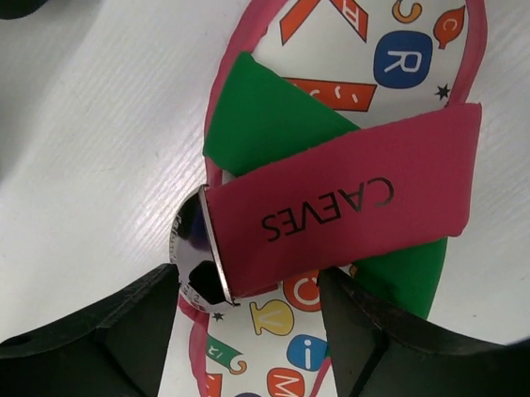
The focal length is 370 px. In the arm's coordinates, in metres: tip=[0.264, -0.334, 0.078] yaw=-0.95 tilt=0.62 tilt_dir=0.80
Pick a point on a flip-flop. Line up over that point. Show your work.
Flip-flop: pixel (335, 210)
Where the gripper would land: (247, 269)
Error right in the picture ≈ 0.032 m
Error up in the picture ≈ 0.030 m
Picture right, in the arm's axes = (cos(yaw), sin(yaw)) = (cos(-0.95), sin(-0.95)) = (0.582, -0.813)
Picture up, in the arm's axes = (-sin(yaw), cos(yaw)) = (0.813, 0.582)
Move = error right * picture right + error up * picture up = 0.032 * (0.582, -0.813) + 0.030 * (0.813, 0.582) = (0.043, -0.009) m
New position = tip + move = (0.264, -0.334) + (0.043, -0.009) = (0.307, -0.343) m
Length of the move = sqrt(0.043^2 + (-0.009)^2) = 0.044 m
Already lined up (within 0.02 m)? 0.044 >= 0.02, so no
